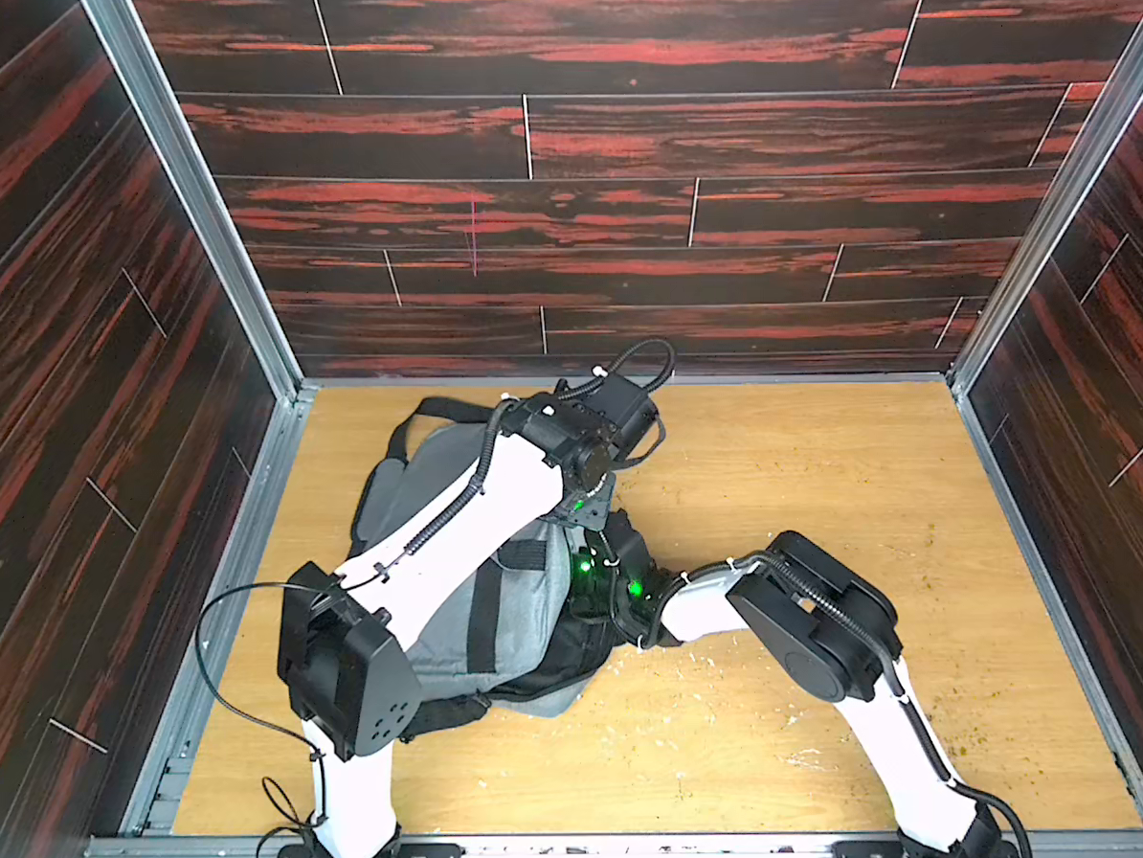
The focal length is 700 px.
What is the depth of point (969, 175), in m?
0.96
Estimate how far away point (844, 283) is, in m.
1.09
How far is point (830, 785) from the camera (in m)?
0.82
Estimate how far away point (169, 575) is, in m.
0.93
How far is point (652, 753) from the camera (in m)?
0.84
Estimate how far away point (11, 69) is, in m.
0.67
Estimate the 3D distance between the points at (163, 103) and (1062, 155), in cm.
116.0
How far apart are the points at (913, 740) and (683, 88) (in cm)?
75.7
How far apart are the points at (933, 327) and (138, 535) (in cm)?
121.0
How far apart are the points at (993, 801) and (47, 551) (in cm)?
96.4
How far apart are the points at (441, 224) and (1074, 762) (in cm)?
106.2
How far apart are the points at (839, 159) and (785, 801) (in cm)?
81.1
